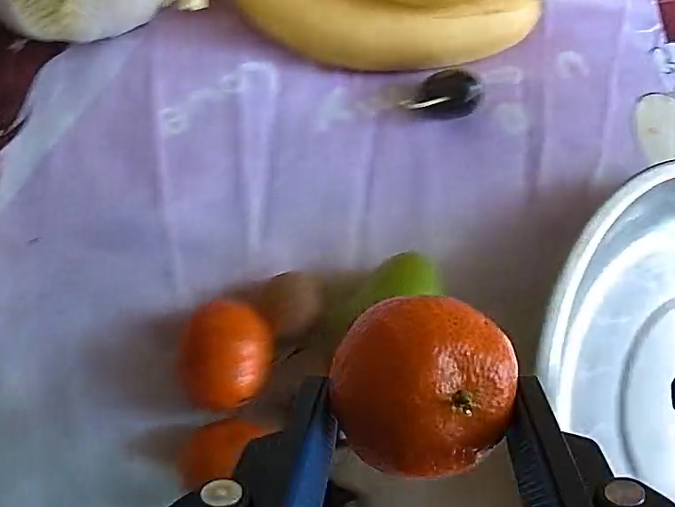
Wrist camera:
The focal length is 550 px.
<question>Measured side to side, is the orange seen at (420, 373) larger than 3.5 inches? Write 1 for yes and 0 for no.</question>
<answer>0</answer>
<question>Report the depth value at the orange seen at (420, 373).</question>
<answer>The camera is 3.9 inches from the orange seen at (420, 373).</answer>
